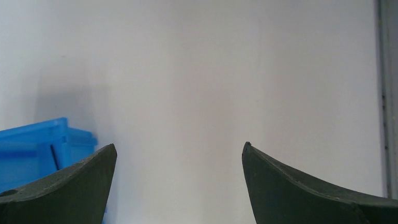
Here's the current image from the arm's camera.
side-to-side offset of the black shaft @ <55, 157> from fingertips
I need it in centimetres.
26.6 left
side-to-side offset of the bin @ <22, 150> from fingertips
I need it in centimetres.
31.4 left
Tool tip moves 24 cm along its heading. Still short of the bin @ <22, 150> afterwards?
No.
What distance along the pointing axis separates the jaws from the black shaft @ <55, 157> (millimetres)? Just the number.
155
